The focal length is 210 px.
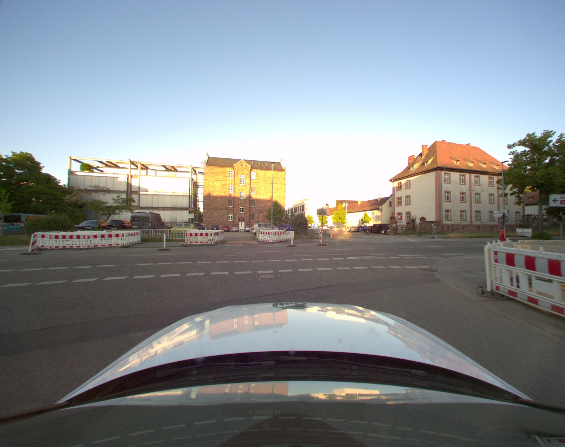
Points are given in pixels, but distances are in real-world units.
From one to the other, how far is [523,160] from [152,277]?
37391 millimetres

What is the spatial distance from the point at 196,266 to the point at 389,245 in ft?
46.0

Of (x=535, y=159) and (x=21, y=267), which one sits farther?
(x=535, y=159)

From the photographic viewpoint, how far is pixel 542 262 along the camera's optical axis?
354 centimetres

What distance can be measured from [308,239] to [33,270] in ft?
62.4

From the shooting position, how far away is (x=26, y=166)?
40.1 metres

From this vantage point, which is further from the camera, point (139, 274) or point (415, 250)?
point (415, 250)

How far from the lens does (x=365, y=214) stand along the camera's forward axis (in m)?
48.3

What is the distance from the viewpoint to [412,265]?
25.9 feet

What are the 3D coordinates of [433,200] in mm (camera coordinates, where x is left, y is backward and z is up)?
(-26501, -38125, 3855)

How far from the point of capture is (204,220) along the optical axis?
55520 mm

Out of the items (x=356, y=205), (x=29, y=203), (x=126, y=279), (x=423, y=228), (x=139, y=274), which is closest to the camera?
(x=126, y=279)

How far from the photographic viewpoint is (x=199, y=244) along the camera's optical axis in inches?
691

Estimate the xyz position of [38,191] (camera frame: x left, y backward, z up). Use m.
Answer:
(44.79, -38.17, 5.40)

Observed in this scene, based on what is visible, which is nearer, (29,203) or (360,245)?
(360,245)

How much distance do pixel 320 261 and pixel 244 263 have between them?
2992 mm

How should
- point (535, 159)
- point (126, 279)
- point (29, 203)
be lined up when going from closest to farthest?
1. point (126, 279)
2. point (535, 159)
3. point (29, 203)

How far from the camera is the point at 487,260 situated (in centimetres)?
468

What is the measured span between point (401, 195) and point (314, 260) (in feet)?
144

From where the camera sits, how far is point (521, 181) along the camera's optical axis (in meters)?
24.4

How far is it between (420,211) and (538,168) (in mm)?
17581

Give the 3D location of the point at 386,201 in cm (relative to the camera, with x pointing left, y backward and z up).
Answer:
(-2421, -5113, 500)

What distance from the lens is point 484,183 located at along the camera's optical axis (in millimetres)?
40041
